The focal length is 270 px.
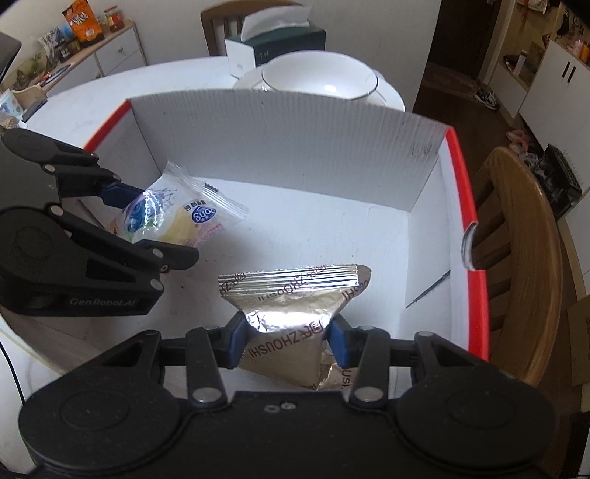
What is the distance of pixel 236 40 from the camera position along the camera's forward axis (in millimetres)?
321

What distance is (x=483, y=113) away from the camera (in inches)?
64.61

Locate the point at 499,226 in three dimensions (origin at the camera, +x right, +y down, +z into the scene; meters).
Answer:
(0.322, -0.039, 0.330)

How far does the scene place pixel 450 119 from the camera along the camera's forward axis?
1542 millimetres

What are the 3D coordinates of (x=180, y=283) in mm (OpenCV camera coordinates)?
(-93, 27, 222)

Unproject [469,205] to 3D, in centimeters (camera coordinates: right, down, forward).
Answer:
(10.0, -2.6, 12.7)

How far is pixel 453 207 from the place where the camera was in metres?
0.143

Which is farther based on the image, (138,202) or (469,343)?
(138,202)

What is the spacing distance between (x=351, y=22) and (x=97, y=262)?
1.161 meters

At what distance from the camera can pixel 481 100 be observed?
1.687 metres

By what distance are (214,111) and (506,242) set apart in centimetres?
42.8

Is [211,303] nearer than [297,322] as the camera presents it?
No

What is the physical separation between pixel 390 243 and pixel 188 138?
0.209m

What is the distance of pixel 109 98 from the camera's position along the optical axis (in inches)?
16.00

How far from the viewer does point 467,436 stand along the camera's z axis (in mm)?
37

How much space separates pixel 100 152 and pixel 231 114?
11.6 centimetres

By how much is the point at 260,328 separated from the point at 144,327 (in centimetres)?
13.3

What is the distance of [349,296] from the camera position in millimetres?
133

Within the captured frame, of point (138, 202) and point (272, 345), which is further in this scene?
point (138, 202)

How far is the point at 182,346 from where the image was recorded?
8.7 centimetres

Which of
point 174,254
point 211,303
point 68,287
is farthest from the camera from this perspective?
point 211,303

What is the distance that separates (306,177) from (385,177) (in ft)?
0.236

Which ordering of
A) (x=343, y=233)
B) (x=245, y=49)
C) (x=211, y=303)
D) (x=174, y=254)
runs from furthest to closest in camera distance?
(x=245, y=49), (x=343, y=233), (x=211, y=303), (x=174, y=254)
